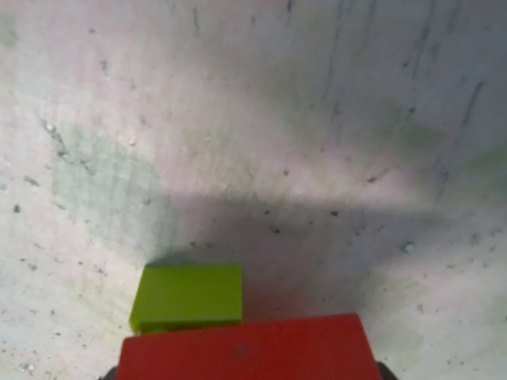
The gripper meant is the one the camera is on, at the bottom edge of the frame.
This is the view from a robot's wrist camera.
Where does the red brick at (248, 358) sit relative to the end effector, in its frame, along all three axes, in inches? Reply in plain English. 0.1 inches to the right, 0.7 inches up and 0.3 inches back in the gripper frame.
